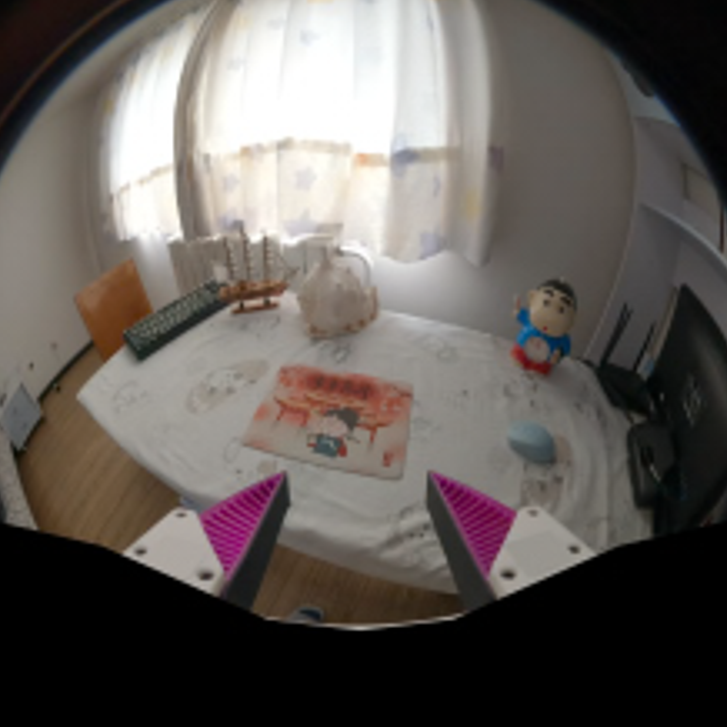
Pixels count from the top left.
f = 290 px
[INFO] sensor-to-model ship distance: 26 inches
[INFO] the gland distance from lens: not in the image
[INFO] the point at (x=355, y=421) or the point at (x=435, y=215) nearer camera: the point at (x=355, y=421)
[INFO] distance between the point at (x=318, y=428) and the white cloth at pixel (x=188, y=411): 10 inches
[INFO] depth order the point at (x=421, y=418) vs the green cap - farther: not in view
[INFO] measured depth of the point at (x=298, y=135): 26 inches
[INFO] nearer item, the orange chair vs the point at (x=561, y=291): the point at (x=561, y=291)
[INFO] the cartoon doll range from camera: 20 inches
